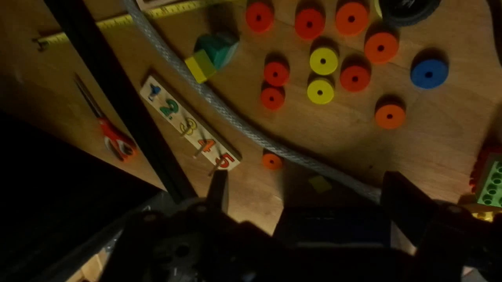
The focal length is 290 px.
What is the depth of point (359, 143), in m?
0.425
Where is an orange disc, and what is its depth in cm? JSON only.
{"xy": [268, 164], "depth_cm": 50.7}
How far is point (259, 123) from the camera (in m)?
0.474
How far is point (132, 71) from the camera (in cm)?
51.8
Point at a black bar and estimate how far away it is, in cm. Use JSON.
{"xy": [125, 102], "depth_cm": 54.0}
